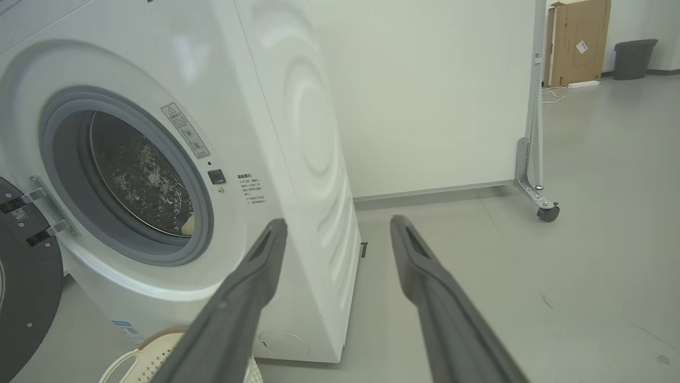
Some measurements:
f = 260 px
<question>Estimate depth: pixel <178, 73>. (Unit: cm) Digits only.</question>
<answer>30.7</answer>
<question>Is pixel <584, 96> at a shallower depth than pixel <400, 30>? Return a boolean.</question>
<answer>false</answer>
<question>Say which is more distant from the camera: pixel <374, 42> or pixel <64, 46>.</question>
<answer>pixel <374, 42></answer>
